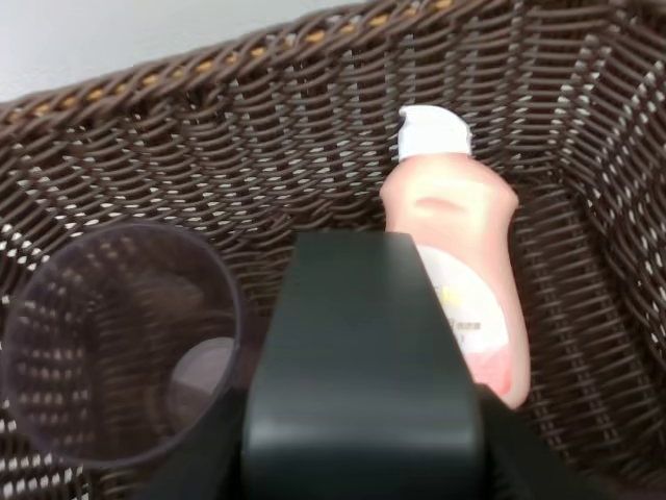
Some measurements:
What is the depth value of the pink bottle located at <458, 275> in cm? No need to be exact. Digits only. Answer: 23
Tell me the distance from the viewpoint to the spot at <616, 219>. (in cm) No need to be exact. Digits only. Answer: 27
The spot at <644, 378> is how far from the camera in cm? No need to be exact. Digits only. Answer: 26
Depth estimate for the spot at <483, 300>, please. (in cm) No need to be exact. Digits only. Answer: 23
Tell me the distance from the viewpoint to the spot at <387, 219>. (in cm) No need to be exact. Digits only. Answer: 25
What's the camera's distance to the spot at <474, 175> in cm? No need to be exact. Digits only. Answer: 24
